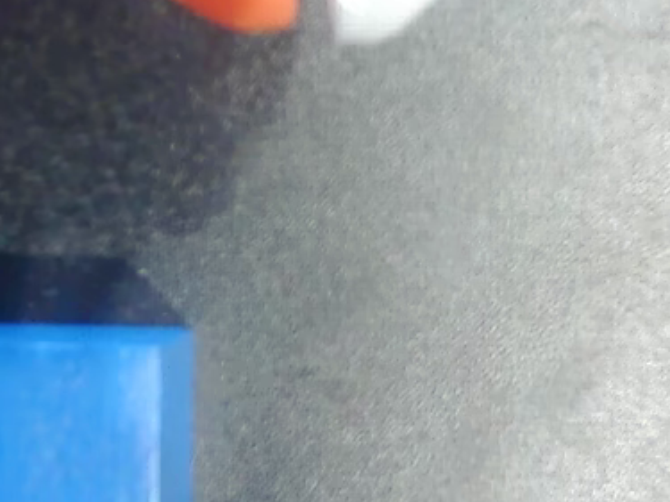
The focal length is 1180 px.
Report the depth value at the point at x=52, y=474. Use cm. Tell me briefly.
In camera coordinates, the point at x=52, y=474 has a depth of 13.4 cm.
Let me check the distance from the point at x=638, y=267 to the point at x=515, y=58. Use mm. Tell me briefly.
As the crow flies, the point at x=638, y=267 to the point at x=515, y=58 is 34 mm.
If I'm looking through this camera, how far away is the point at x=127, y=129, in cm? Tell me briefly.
The camera sees the point at x=127, y=129 at a depth of 16.8 cm.
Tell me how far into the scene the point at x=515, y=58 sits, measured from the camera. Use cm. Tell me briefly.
From where the picture was taken, the point at x=515, y=58 is about 16.7 cm away.
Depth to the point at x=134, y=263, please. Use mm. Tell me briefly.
The depth of the point at x=134, y=263 is 166 mm.
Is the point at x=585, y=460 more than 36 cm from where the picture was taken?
No
